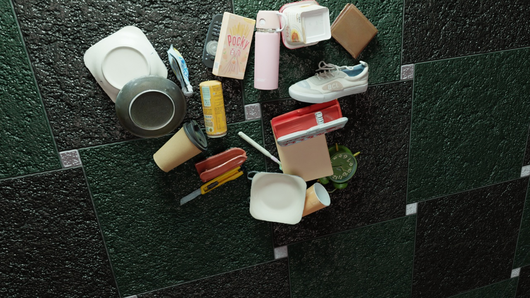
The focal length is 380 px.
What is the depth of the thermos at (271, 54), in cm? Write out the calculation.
Edge pixels: (271, 10), (265, 89)
Real size parallel to the image plane ≈ 20.8 cm
Size in pixels = √((271 - 265)² + (89 - 10)²) = 79 px
Distance from the camera = focal length · real size / size in pixels = 380 · 20.8 / 79 = 100.1 cm
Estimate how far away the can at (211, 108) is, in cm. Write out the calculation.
Edge pixels: (209, 80), (218, 137)
Real size parallel to the image plane ≈ 15.4 cm
Size in pixels = √((218 - 209)² + (137 - 80)²) = 58 px
Distance from the camera = focal length · real size / size in pixels = 380 · 15.4 / 58 = 100.9 cm
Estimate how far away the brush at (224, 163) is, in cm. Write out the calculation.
Edge pixels: (198, 174), (245, 151)
Real size parallel to the image plane ≈ 14.7 cm
Size in pixels = √((245 - 198)² + (174 - 151)²) = 52 px
Distance from the camera = focal length · real size / size in pixels = 380 · 14.7 / 52 = 107.4 cm
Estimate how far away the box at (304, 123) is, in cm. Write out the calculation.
Edge pixels: (273, 134), (341, 111)
Real size parallel to the image plane ≈ 19.7 cm
Size in pixels = √((341 - 273)² + (134 - 111)²) = 72 px
Distance from the camera = focal length · real size / size in pixels = 380 · 19.7 / 72 = 104.0 cm
